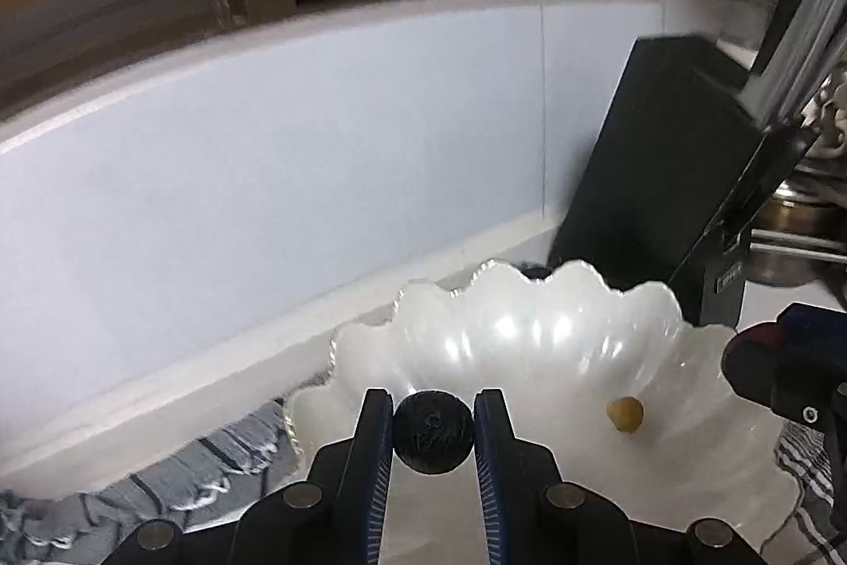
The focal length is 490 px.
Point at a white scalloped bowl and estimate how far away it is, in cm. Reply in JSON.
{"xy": [550, 327], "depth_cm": 34.9}
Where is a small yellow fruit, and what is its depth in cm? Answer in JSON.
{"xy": [626, 415], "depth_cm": 29.3}
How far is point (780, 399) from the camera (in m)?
0.110
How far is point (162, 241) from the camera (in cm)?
27.5
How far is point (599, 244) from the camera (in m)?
0.374
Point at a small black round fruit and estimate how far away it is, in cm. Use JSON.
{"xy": [435, 433], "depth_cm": 11.5}
